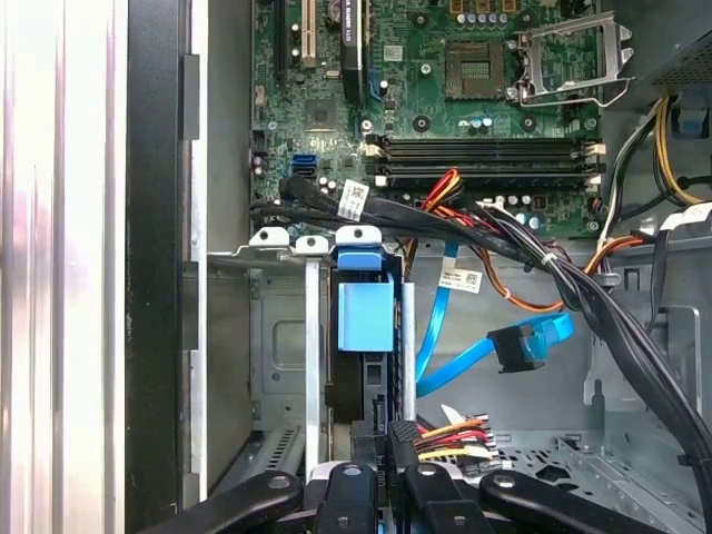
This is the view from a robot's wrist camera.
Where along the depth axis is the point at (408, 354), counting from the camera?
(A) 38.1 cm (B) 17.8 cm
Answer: B
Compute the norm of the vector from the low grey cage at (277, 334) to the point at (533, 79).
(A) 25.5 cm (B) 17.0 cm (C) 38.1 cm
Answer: A
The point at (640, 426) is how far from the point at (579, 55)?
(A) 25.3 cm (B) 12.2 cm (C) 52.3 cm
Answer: A
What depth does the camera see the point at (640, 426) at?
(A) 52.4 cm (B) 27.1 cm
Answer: B
